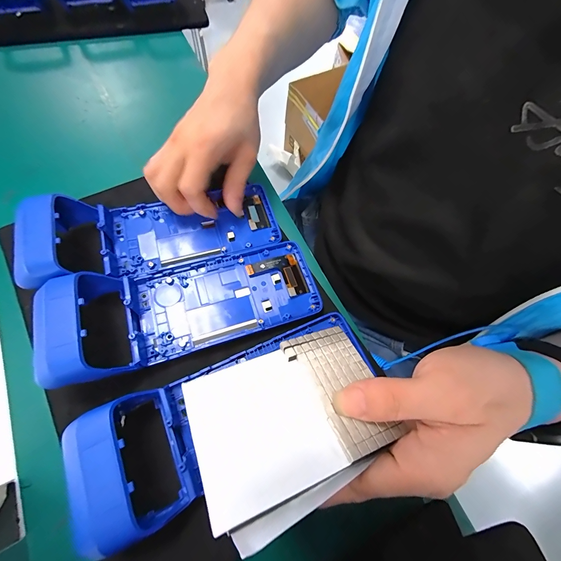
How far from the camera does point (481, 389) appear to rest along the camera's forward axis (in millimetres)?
142

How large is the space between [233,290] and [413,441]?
18.1cm

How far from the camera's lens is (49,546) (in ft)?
0.638

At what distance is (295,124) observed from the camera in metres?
1.109

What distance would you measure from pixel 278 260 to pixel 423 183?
0.139 meters

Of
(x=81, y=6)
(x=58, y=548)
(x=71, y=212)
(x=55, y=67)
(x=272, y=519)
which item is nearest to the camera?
(x=272, y=519)

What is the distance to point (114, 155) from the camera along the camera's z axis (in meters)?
0.476

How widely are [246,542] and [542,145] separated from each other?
23.9 centimetres

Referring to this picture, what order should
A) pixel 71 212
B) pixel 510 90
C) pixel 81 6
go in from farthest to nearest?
pixel 81 6 → pixel 71 212 → pixel 510 90

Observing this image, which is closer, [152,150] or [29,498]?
[29,498]

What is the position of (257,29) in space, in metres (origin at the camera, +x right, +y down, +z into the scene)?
(-0.022, -0.236, 0.264)

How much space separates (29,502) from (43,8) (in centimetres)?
62.7

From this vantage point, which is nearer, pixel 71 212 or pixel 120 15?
pixel 71 212

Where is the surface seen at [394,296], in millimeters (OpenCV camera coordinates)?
(133, 19, 330)

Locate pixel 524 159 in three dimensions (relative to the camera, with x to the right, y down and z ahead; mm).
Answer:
(137, -68, 158)

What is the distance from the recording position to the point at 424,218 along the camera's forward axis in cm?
23.0

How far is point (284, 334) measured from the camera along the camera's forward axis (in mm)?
250

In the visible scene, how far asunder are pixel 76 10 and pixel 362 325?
65.0cm

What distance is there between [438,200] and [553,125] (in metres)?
0.076

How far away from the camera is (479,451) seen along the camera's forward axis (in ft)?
0.459

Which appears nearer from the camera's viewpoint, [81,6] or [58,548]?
[58,548]

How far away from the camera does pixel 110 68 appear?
1.364 ft

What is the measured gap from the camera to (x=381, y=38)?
0.199 meters
